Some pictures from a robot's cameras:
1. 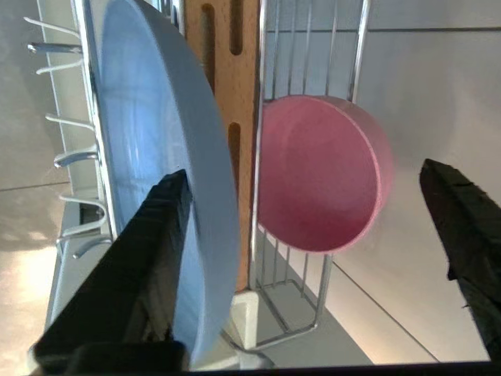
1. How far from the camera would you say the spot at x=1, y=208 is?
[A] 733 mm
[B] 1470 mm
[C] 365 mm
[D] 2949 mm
A
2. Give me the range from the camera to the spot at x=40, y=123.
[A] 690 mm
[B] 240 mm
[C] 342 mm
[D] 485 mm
A
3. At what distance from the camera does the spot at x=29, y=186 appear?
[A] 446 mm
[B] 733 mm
B
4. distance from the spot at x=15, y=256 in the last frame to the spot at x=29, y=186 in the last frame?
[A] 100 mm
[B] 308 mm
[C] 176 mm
C
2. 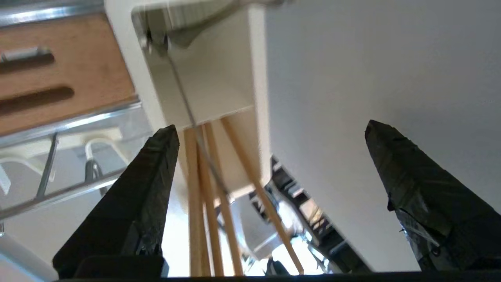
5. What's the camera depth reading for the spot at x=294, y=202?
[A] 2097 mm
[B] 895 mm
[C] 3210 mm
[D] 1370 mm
B
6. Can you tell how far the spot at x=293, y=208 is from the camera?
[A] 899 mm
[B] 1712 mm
A
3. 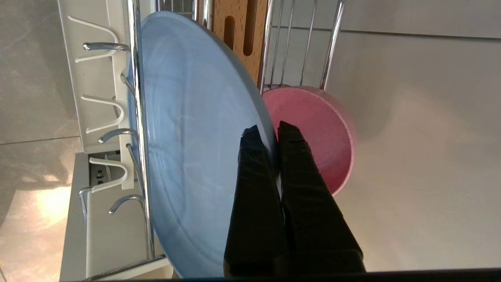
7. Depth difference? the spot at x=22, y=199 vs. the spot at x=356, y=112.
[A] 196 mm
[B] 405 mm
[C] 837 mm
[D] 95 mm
B
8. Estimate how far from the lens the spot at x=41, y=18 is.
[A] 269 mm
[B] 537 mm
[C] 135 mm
B
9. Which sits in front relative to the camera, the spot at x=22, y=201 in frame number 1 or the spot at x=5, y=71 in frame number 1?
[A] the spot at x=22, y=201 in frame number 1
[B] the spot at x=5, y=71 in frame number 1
B
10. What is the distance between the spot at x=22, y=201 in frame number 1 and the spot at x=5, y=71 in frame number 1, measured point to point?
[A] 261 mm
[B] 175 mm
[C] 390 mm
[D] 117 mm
A
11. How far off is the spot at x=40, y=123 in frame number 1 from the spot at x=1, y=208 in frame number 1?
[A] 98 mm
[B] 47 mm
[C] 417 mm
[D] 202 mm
D
